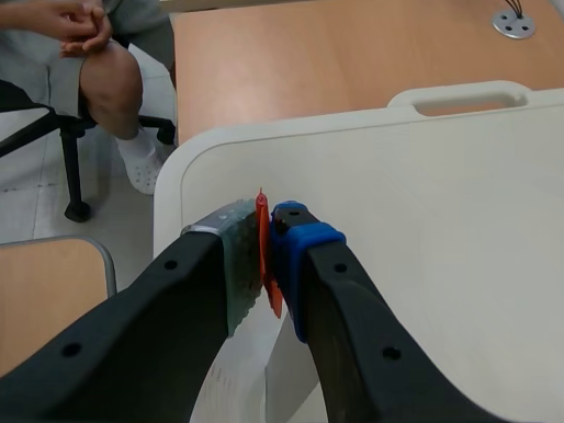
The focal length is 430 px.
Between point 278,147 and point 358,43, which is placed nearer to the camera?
point 278,147

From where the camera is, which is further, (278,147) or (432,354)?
(278,147)

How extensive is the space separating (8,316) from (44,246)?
3.56 inches

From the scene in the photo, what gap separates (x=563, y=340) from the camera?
0.26 metres

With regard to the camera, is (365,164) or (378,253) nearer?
(378,253)

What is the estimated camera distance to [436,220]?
30.7 cm

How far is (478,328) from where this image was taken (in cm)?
26.9

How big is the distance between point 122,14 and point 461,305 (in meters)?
1.06

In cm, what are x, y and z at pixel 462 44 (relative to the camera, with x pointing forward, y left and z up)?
(70.3, -30.6, 28.4)

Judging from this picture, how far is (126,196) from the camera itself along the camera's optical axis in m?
1.45

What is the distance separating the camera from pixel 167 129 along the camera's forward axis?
1438mm

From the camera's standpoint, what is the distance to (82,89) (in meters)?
0.90

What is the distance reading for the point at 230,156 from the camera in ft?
1.11

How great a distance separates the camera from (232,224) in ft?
0.36

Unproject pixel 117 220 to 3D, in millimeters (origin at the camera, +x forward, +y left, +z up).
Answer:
(1406, 522, -30)

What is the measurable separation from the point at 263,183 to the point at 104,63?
0.70 metres

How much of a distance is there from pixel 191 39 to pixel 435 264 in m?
0.60

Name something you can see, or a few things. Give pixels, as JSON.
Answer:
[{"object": "orange handle", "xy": [267, 277]}]
